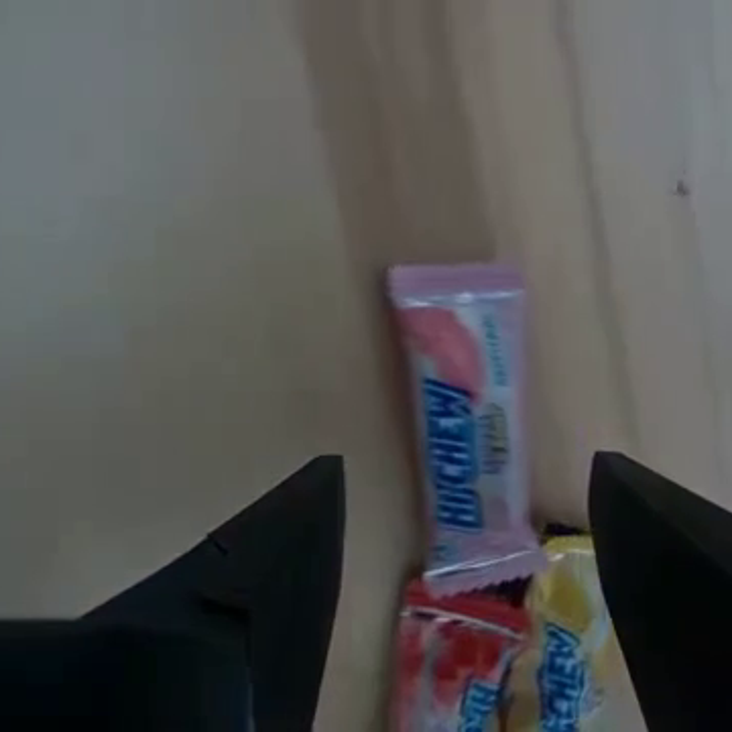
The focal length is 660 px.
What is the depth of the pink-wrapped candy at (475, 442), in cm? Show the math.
True span ~ 6.1 cm
Edges: (453, 268), (493, 583)
Span in pixels = sqrt((493 - 453)**2 + (583 - 268)**2) = 318 px
Distance from the camera = focal length * true span / span in pixels = 660 * 6.1 / 318 = 12.7 cm
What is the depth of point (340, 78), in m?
0.115
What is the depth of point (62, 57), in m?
0.104
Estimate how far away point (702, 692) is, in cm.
7.1
